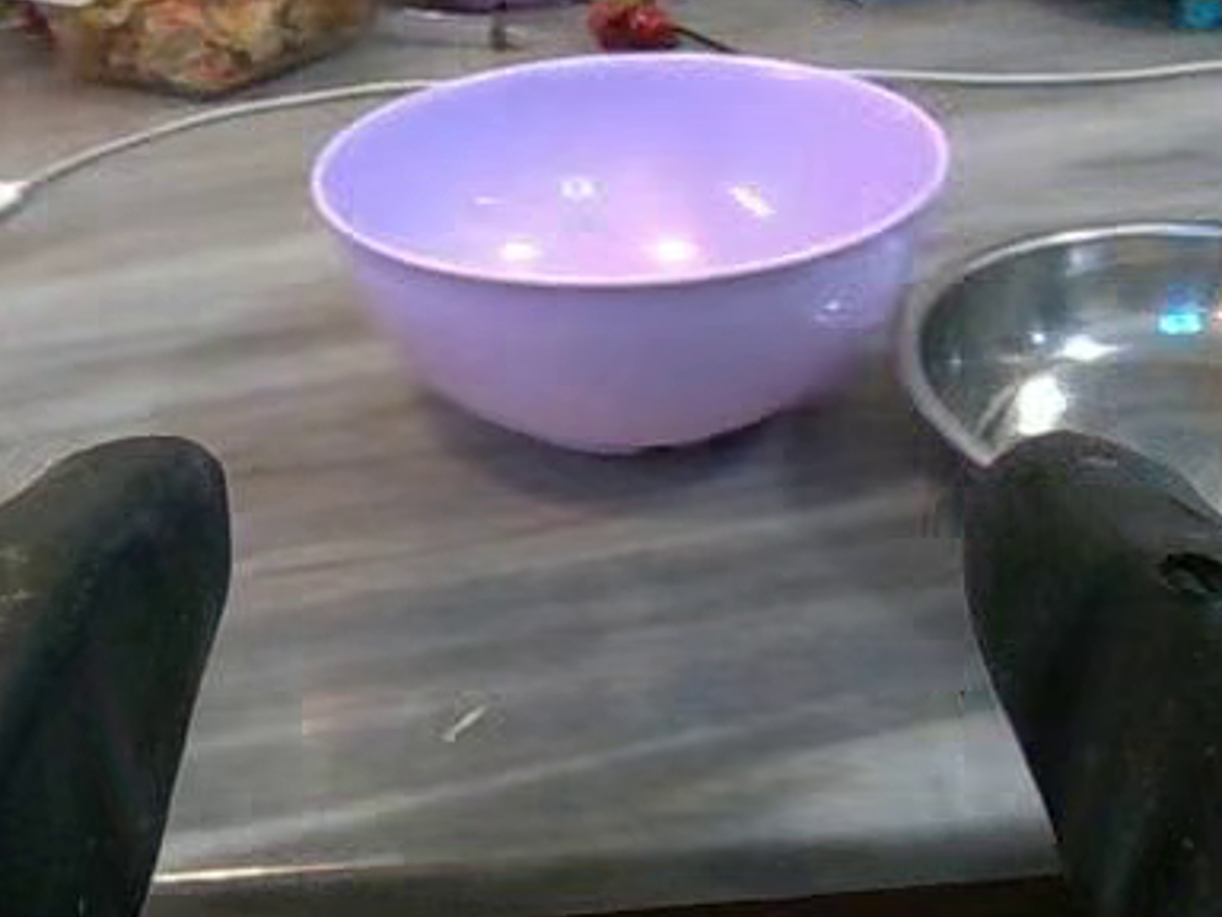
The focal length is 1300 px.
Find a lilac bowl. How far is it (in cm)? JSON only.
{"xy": [625, 227], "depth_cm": 34.6}
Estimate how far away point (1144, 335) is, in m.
0.304
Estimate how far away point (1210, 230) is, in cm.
30.8
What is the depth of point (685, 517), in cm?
28.2
